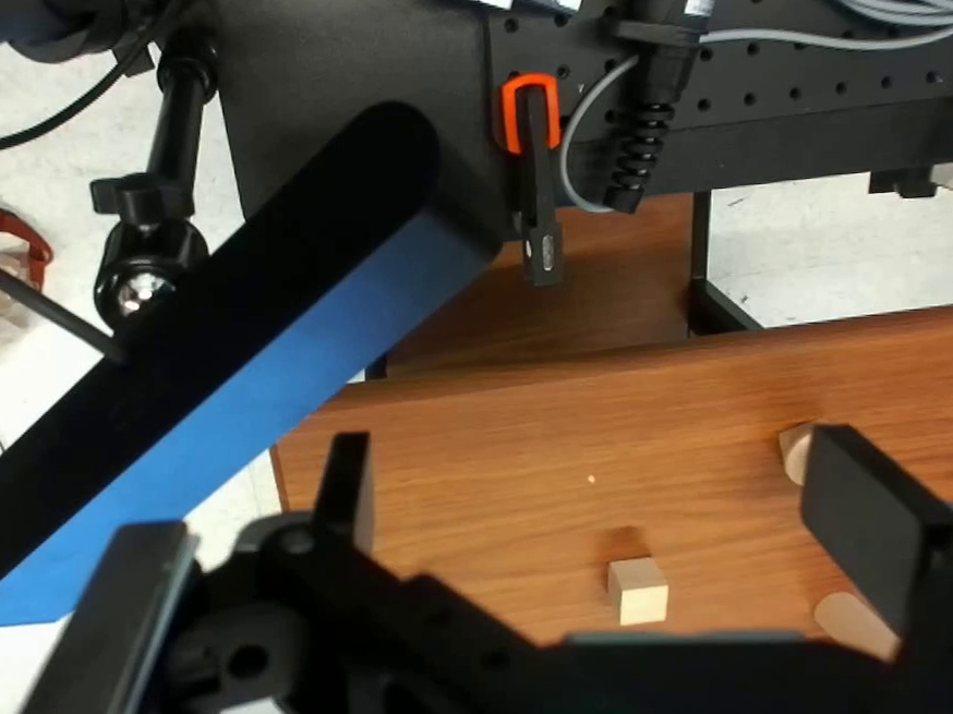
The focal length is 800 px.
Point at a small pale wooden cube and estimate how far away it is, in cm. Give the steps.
Location: (638, 590)
Endpoints: (634, 559), (642, 623)
Apparent span = √((642 - 634)² + (623 - 559)²) = 64 px
Actual span ≈ 4.1 cm
Depth = focal length · actual span / apparent span = 800 · 4.1 / 64 = 51.2 cm
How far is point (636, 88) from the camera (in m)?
0.418
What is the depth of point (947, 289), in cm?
135.8
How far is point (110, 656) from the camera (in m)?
0.090
